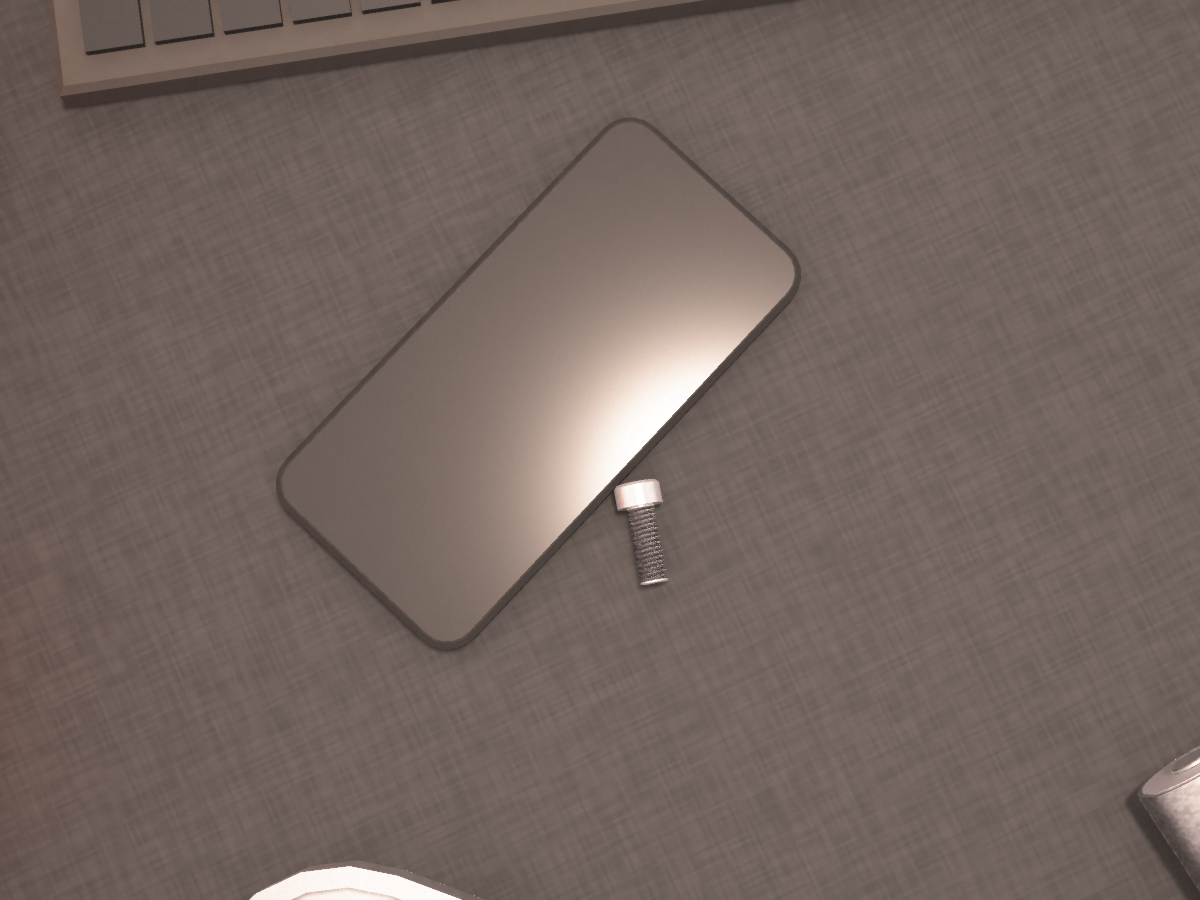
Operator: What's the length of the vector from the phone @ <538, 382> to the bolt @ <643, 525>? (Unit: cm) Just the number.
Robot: 4.8
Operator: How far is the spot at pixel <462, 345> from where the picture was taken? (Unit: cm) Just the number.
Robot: 49.3
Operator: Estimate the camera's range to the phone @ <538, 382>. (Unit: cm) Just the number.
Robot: 49.2
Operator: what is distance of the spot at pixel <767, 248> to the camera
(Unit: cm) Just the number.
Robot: 49.6
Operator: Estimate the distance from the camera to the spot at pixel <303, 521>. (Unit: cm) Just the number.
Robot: 48.9
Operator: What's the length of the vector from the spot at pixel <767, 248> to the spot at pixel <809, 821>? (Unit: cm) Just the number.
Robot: 15.5
